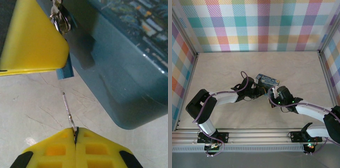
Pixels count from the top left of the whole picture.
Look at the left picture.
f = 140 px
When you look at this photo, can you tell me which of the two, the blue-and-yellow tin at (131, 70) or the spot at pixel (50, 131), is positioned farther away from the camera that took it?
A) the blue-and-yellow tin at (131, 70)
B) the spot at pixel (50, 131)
B
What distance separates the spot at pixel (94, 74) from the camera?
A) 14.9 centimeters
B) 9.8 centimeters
B
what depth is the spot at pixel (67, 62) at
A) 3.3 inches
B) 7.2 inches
A
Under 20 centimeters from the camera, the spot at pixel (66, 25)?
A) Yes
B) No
A
